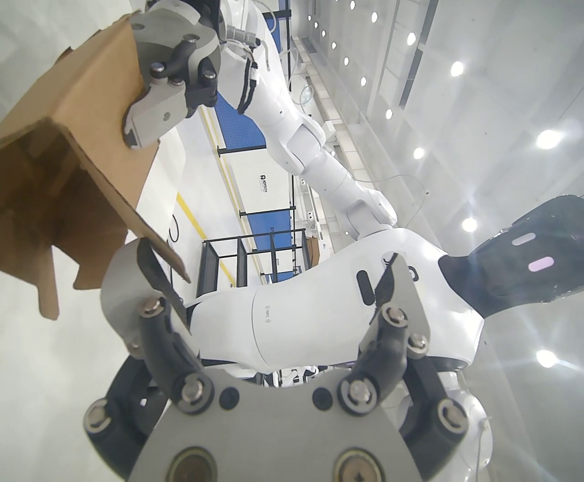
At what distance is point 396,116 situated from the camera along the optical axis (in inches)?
168.44

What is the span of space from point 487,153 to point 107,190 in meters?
4.202

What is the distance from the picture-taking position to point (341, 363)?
1.442 ft

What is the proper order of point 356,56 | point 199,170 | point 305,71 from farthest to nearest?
point 305,71 → point 356,56 → point 199,170

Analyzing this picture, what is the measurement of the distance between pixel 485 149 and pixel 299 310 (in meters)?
3.949

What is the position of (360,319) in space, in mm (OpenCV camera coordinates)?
(148, 136, 394)

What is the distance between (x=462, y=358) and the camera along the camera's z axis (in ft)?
1.141

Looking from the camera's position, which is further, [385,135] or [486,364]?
[385,135]

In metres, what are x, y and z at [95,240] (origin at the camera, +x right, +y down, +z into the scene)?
(-0.111, -0.003, 0.128)

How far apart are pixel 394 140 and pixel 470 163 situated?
5.731ft

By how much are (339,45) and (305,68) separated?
100.1cm

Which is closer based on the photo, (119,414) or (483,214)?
(119,414)

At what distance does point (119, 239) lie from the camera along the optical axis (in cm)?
13.0

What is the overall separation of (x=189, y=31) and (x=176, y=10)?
2.4cm

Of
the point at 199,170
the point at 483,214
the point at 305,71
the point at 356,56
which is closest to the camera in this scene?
the point at 199,170

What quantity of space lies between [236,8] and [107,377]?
451 mm

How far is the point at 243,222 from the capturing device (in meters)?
4.193

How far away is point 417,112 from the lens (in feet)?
12.357

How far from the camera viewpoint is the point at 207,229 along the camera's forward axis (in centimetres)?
260.1

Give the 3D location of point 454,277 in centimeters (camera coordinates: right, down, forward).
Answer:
(32.6, 6.1, 39.2)

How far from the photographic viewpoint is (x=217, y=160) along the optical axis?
11.064ft

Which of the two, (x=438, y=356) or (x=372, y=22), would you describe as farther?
(x=372, y=22)

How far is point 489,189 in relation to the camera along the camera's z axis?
9.451 ft
